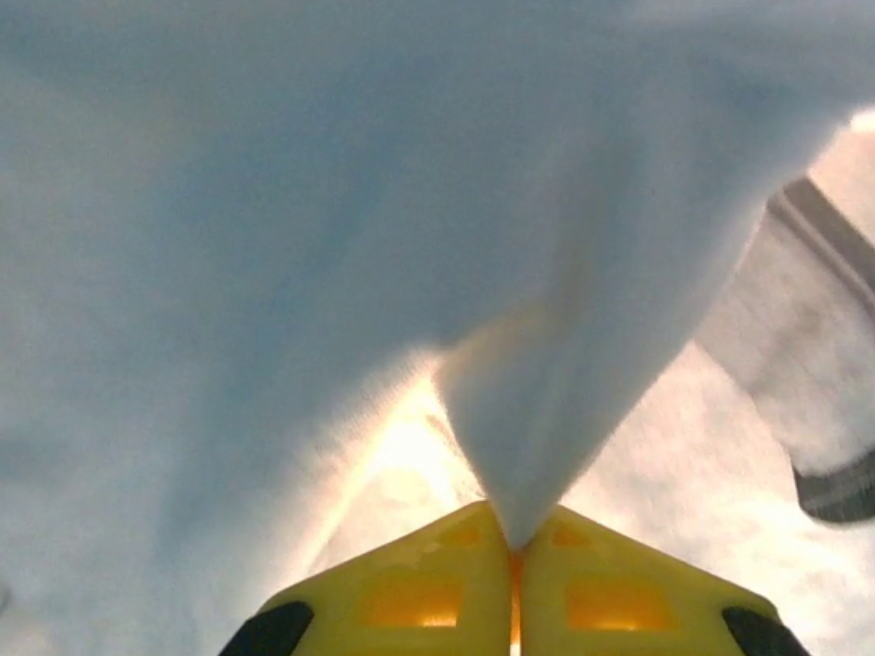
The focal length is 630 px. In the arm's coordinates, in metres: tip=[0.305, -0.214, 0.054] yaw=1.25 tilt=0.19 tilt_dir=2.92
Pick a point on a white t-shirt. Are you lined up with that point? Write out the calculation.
White t-shirt: pixel (475, 216)
Going straight down, the gripper lands at: (519, 446)
Gap right in the image ~ -0.008 m
Gap up in the image ~ 0.043 m
Image right, in the arm's axes = (cos(yaw), sin(yaw)) = (cos(1.25), sin(1.25)) = (0.315, 0.949)
Image up, in the arm's axes = (-sin(yaw), cos(yaw)) = (-0.949, 0.315)
Move = gap right * image right + gap up * image up = -0.008 * (0.315, 0.949) + 0.043 * (-0.949, 0.315) = (-0.043, 0.006) m
New position = tip + move = (0.305, -0.214) + (-0.043, 0.006) = (0.262, -0.208) m
Distance to move = sqrt((-0.043)**2 + 0.006**2) = 0.043 m
Lined up (within 0.02 m)? 0.043 >= 0.02, so no
